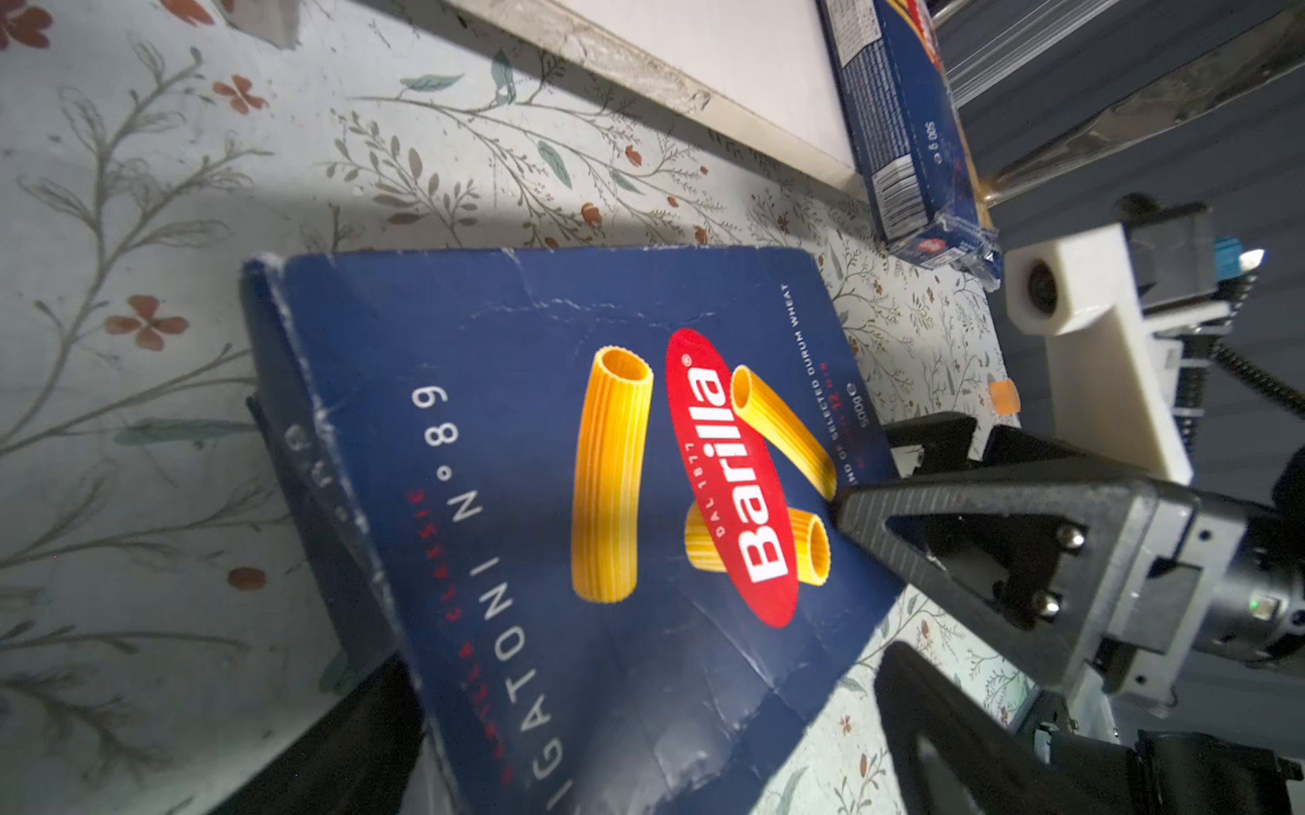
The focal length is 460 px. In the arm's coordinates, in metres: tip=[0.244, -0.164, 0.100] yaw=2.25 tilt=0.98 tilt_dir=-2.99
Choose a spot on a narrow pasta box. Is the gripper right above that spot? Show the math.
Narrow pasta box: at (573, 437)
Spot straight below the gripper: (636, 669)
Error right in the picture ~ -0.016 m
Error up in the picture ~ 0.046 m
Picture right, in the arm's axes = (cos(yaw), sin(yaw)) = (cos(2.25), sin(2.25)) = (-0.628, 0.778)
Picture up, in the arm's axes = (-sin(yaw), cos(yaw)) = (-0.778, -0.628)
Move = error right * picture right + error up * picture up = -0.016 * (-0.628, 0.778) + 0.046 * (-0.778, -0.628) = (-0.026, -0.041) m
Goal = tip + move = (0.244, -0.164) + (-0.026, -0.041) = (0.218, -0.205) m
Distance to move = sqrt((-0.026)**2 + (-0.041)**2) = 0.049 m
Lined up (within 0.02 m)? 0.049 >= 0.02, so no
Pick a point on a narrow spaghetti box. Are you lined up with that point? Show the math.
Narrow spaghetti box: at (904, 125)
Spot straight below the gripper: (636, 669)
Error right in the picture ~ 0.165 m
Error up in the picture ~ 0.237 m
Picture right, in the arm's axes = (cos(yaw), sin(yaw)) = (cos(2.25), sin(2.25)) = (-0.628, 0.778)
Picture up, in the arm's axes = (-sin(yaw), cos(yaw)) = (-0.778, -0.628)
Move = error right * picture right + error up * picture up = 0.165 * (-0.628, 0.778) + 0.237 * (-0.778, -0.628) = (-0.288, -0.020) m
Goal = tip + move = (0.244, -0.164) + (-0.288, -0.020) = (-0.044, -0.184) m
Distance to move = sqrt((-0.288)**2 + (-0.020)**2) = 0.289 m
Lined up (within 0.02 m)? 0.289 >= 0.02, so no
